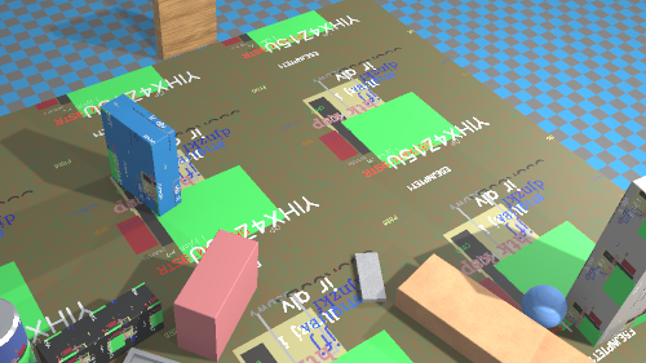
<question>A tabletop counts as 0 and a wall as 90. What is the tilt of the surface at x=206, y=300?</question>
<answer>0 deg</answer>
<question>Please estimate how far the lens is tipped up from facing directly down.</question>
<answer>45 deg</answer>
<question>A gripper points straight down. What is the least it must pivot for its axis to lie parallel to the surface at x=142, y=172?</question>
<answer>0 deg</answer>
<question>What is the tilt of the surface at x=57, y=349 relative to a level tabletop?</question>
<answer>0 deg</answer>
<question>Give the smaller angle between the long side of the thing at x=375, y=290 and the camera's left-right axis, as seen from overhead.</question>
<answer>84 deg</answer>
